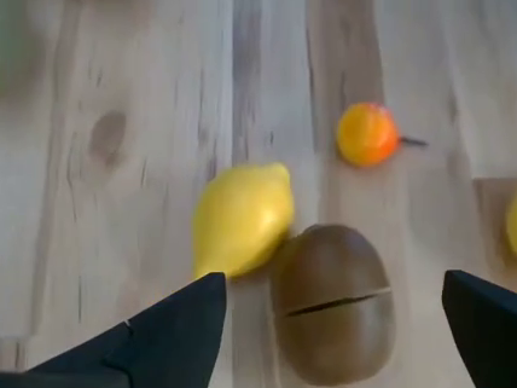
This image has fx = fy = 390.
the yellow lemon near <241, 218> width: 4.3 centimeters
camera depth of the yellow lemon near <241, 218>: 16.2 centimeters
